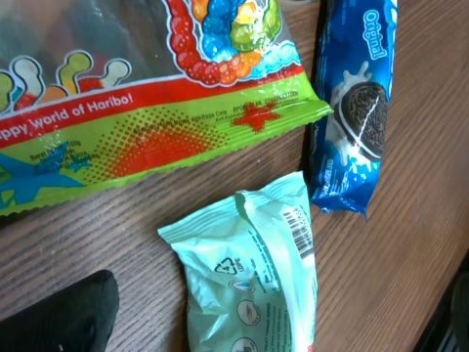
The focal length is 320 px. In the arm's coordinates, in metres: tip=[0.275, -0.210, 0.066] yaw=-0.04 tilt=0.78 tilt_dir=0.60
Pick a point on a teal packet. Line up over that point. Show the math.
Teal packet: at (241, 242)
Where the gripper would land: (215, 258)
Offset right in the picture ≈ 0.011 m
Offset up in the picture ≈ 0.005 m
Picture right, in the arm's axes = (cos(yaw), sin(yaw)) = (cos(-0.04), sin(-0.04)) = (0.999, -0.040)
Picture up, in the arm's axes = (-sin(yaw), cos(yaw)) = (0.040, 0.999)
Move = offset right * picture right + offset up * picture up = 0.011 * (0.999, -0.040) + 0.005 * (0.040, 0.999) = (0.011, 0.005) m
Target = tip + move = (0.275, -0.210) + (0.011, 0.005) = (0.286, -0.205) m
Length of the move = sqrt(0.011^2 + 0.005^2) = 0.012 m
Lined up to begin with (within 0.02 m)? 0.012 < 0.02, so yes
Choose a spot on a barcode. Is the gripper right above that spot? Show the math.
Barcode: at (295, 219)
Where the gripper would land: (215, 258)
Offset right in the picture ≈ 0.047 m
Offset up in the picture ≈ 0.011 m
Picture right, in the arm's axes = (cos(yaw), sin(yaw)) = (cos(-0.04), sin(-0.04)) = (0.999, -0.040)
Picture up, in the arm's axes = (-sin(yaw), cos(yaw)) = (0.040, 0.999)
Move = offset right * picture right + offset up * picture up = 0.047 * (0.999, -0.040) + 0.011 * (0.040, 0.999) = (0.047, 0.009) m
Target = tip + move = (0.275, -0.210) + (0.047, 0.009) = (0.322, -0.201) m
Length of the move = sqrt(0.047^2 + 0.009^2) = 0.048 m
Lined up (within 0.02 m)? 0.048 >= 0.02, so no
